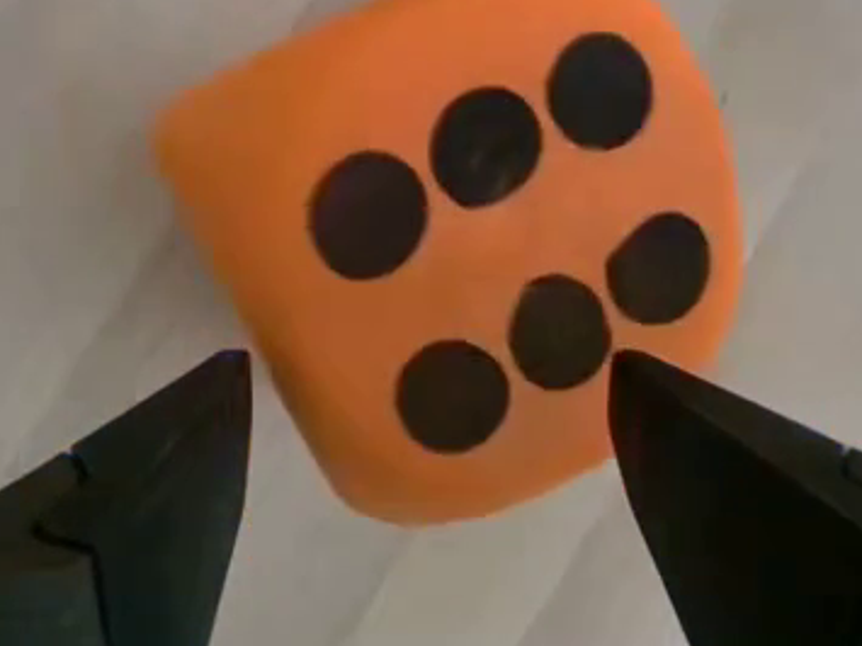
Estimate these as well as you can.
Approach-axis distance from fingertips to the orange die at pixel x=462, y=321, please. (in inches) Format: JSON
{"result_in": 0.2}
